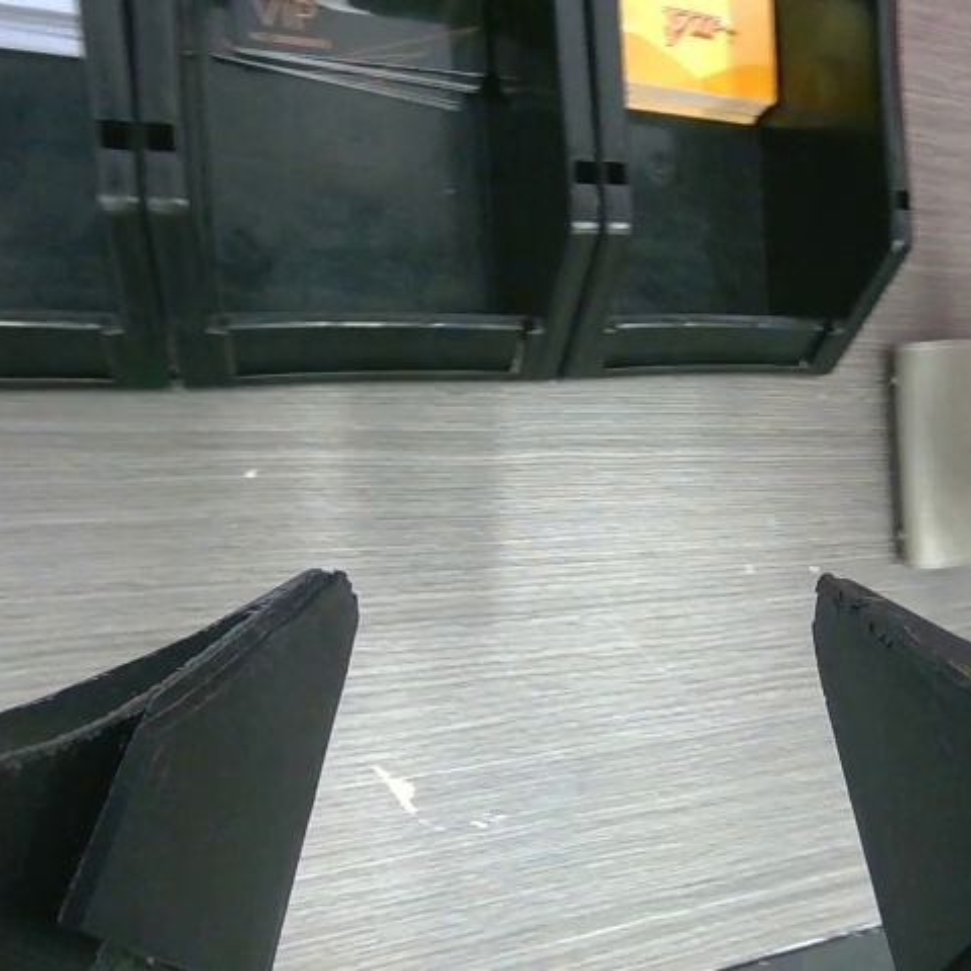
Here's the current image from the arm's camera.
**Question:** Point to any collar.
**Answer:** I'd need a view that shows the collar, and this one doesn't.

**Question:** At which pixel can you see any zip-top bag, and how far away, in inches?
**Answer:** No zip-top bag in view, so I can't say.

**Question:** From the wrist camera, does the orange card at pixel (698, 57) show up left or right of the gripper?
**Answer:** I'd say right.

